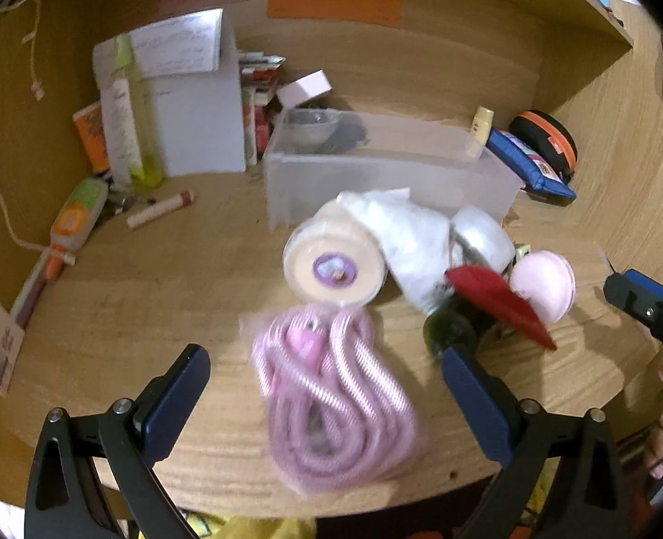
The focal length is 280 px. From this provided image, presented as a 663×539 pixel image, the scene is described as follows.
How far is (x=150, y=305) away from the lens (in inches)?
7.25

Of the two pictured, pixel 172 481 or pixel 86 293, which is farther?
pixel 86 293

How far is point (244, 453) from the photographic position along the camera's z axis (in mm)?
125

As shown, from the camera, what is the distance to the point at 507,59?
1.092 feet

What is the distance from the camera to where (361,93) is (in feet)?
1.248

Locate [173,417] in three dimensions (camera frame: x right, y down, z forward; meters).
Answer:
(-0.049, 0.046, 0.068)

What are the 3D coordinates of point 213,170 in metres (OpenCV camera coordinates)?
(-0.148, -0.125, 0.315)

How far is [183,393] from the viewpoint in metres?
0.077

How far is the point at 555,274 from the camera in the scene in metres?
0.163

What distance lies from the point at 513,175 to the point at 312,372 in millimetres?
293

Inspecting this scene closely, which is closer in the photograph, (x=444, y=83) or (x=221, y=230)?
(x=221, y=230)

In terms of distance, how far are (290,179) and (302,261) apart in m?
0.081

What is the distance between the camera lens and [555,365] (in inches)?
6.68

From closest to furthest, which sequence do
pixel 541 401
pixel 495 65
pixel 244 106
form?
pixel 541 401 < pixel 244 106 < pixel 495 65

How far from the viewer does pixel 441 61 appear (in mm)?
346

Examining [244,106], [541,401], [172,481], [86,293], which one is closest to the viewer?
[172,481]

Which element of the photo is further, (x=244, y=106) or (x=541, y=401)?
(x=244, y=106)

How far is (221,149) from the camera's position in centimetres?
29.1

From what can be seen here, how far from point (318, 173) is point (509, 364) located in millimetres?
211

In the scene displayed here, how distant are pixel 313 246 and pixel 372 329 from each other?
0.237 ft

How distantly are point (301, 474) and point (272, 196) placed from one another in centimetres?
20.1

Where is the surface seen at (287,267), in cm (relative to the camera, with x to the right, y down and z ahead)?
(-2.7, -0.1, 17.3)

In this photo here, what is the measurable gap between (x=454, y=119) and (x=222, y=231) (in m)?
0.448
